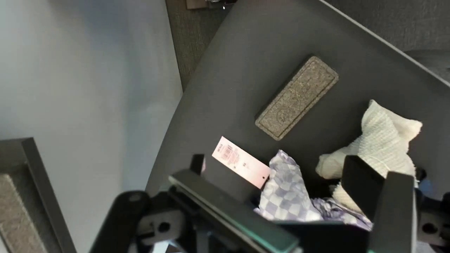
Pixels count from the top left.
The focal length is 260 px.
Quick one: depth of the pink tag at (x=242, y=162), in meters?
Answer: 0.444 meters, roughly.
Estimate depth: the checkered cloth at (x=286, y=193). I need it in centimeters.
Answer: That's 37.8 centimeters.
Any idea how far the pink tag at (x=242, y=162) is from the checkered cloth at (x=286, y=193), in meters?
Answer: Around 0.097 meters, point to point.
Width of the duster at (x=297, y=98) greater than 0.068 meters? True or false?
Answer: False.
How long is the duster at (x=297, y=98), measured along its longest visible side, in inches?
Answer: Looks like 5.3 inches.
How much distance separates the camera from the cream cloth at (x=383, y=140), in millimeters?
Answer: Close to 342 millimeters.
